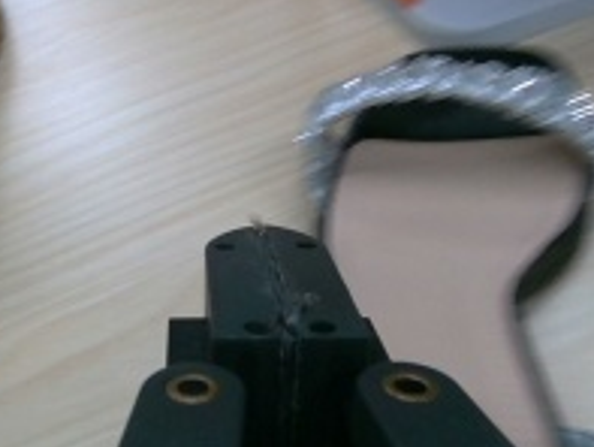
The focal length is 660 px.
(1) Tell me which of the spot at x=336, y=430 and the spot at x=91, y=403 is more distant from the lens. Use a full sentence.
Solution: Looking at the spot at x=336, y=430 and the spot at x=91, y=403, the one further back is the spot at x=91, y=403.
(2) Please identify which of the spot at x=589, y=391 and the spot at x=28, y=89 is nearest the camera. Use a full sentence.
Solution: Of the two, the spot at x=589, y=391 and the spot at x=28, y=89, the one nearest the camera is the spot at x=589, y=391.
(3) Quick check: how far is the spot at x=28, y=89 from the spot at x=297, y=122? (Unit: inches) Use a full sentence.
Solution: The Euclidean distance from the spot at x=28, y=89 to the spot at x=297, y=122 measures 5.1 inches.
(4) Which sits closer to the camera, the spot at x=426, y=215 or the spot at x=297, y=122, in this frame? Use a full sentence.
Solution: Checking the spot at x=426, y=215 against the spot at x=297, y=122, the one with less depth is the spot at x=426, y=215.
(5) Need depth of the spot at x=248, y=354 from the camera. (Unit: inches) Use a full sentence.
Solution: Measured from the camera, the spot at x=248, y=354 is 3.1 inches away.
(6) Estimate the real-world distance between the spot at x=248, y=354 and the spot at x=91, y=403. (Unit: inches) Use a full sentence.
Solution: The actual distance between the spot at x=248, y=354 and the spot at x=91, y=403 is close to 5.3 inches.
